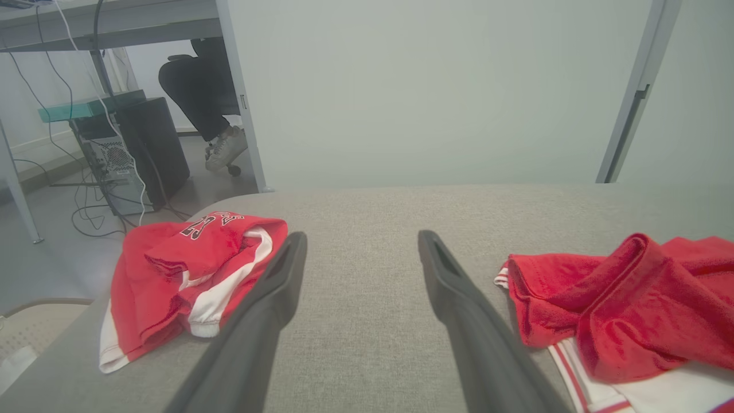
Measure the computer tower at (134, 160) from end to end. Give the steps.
Actual size: about 43.7 cm
Endpoints: (117, 109), (152, 210)
Apparent size = sqrt((152 - 117)^2 + (210 - 109)^2) = 107 px
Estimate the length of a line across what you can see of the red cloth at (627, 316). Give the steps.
Actual size: about 8.8 cm
Endpoints: (619, 247), (635, 379)
Apparent size = sqrt((635 - 619)^2 + (379 - 247)^2) = 133 px
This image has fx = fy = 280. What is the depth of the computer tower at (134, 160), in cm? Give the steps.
Depth = focal length * actual size / apparent size = 280 * 43.7 / 107 = 114.4 cm
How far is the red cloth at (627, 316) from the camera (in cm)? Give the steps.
Depth = focal length * actual size / apparent size = 280 * 8.8 / 133 = 18.5 cm
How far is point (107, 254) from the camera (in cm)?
106.0
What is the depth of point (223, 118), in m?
1.617
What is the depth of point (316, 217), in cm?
40.8
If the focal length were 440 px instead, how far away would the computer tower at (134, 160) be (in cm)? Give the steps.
Depth = focal length * actual size / apparent size = 440 * 43.7 / 107 = 179.7 cm
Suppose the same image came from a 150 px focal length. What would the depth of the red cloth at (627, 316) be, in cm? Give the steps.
Depth = focal length * actual size / apparent size = 150 * 8.8 / 133 = 9.9 cm
